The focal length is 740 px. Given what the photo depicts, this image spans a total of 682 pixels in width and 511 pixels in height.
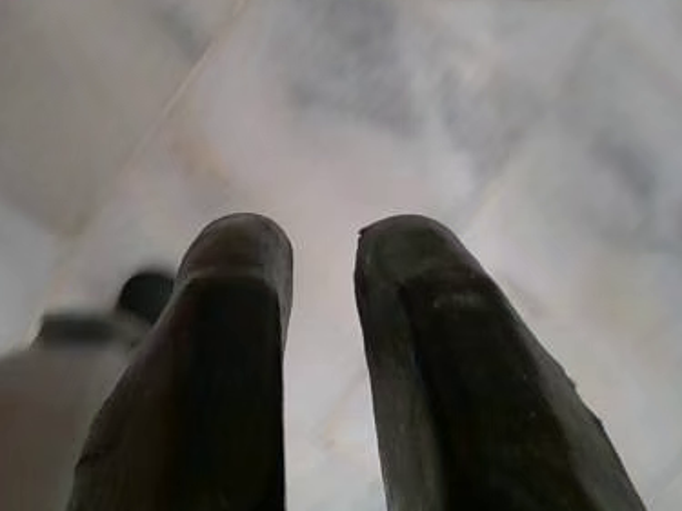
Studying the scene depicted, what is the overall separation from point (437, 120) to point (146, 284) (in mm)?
288

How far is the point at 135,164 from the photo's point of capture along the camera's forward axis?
611 mm

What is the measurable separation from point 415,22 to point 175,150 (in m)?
0.233

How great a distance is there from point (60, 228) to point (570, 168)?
0.447 metres

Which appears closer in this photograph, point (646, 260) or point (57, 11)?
point (57, 11)

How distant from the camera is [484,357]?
0.066 meters

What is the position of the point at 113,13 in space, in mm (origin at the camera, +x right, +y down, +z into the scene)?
(-192, -204, 590)

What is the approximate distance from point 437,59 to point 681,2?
21.9cm

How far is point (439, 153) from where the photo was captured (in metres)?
0.640

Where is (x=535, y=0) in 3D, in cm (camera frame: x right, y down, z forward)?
(16.7, -21.9, 62.9)

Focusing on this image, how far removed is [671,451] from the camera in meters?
0.715

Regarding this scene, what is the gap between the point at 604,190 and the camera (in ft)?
2.174

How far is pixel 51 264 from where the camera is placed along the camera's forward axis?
615mm

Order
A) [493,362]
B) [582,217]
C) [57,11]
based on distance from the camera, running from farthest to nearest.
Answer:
[582,217]
[57,11]
[493,362]

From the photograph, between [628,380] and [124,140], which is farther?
[628,380]

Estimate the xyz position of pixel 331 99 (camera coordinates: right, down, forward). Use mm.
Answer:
(-8, -134, 622)

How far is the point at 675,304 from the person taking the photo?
690mm

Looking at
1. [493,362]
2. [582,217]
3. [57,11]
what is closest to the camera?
[493,362]

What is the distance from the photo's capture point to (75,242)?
0.614 meters

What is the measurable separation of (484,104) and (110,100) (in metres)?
0.322

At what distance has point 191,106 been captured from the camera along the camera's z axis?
0.609 m

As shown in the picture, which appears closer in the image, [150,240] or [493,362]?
[493,362]

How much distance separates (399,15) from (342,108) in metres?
0.092
